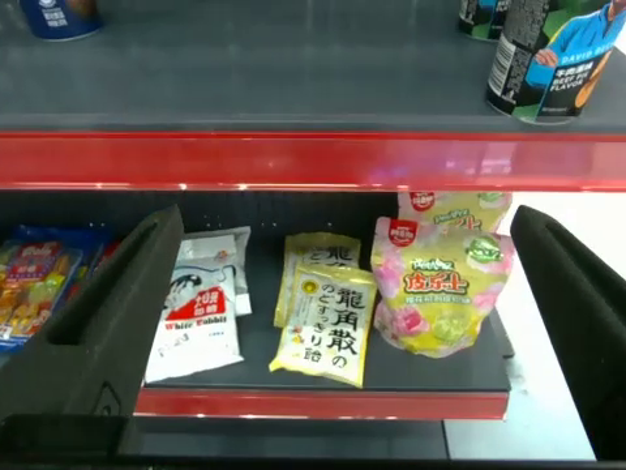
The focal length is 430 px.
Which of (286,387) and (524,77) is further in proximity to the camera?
(286,387)

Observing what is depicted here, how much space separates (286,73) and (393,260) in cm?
29.3

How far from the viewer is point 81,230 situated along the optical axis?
75.6cm

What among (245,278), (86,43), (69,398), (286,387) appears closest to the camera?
(69,398)

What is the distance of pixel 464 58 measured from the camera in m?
0.353

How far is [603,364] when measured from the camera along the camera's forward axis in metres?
0.084

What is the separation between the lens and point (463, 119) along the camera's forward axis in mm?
280

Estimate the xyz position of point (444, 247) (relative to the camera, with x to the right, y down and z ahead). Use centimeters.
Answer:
(16.3, 1.6, 53.6)

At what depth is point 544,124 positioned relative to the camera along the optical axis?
0.914 ft

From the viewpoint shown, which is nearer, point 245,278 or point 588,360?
point 588,360

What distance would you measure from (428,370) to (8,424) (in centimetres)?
61.4

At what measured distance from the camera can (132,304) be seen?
9.1 cm

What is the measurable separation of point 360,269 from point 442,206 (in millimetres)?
197

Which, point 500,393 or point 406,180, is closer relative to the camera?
point 406,180

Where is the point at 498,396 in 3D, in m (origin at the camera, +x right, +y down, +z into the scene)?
(0.259, 0.225, 0.599)

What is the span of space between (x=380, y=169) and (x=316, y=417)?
44.8cm

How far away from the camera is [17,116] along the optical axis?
276 mm

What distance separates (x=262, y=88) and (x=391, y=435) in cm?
85.7

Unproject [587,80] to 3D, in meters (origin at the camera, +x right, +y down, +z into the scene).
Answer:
(0.168, -0.094, 0.262)

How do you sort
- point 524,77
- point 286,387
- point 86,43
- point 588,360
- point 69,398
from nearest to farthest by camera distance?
point 69,398
point 588,360
point 524,77
point 86,43
point 286,387

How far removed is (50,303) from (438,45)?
0.636 meters

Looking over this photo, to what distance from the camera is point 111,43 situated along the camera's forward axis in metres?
0.396

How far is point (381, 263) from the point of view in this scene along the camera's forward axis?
1.826 feet
